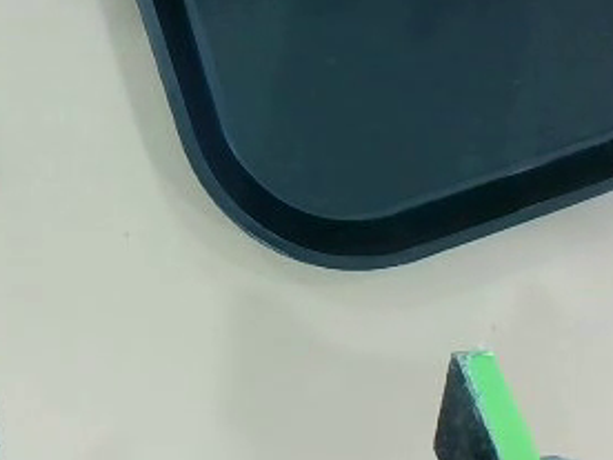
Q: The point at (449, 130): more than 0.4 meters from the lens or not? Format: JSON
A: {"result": false}
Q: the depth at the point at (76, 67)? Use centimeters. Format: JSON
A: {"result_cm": 25.1}
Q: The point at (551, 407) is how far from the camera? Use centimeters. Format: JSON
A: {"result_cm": 29.3}
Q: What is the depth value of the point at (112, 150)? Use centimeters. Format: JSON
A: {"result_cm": 25.7}
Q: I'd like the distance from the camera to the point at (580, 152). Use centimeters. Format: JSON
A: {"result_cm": 27.5}
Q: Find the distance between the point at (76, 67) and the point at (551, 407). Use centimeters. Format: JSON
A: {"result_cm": 21.2}
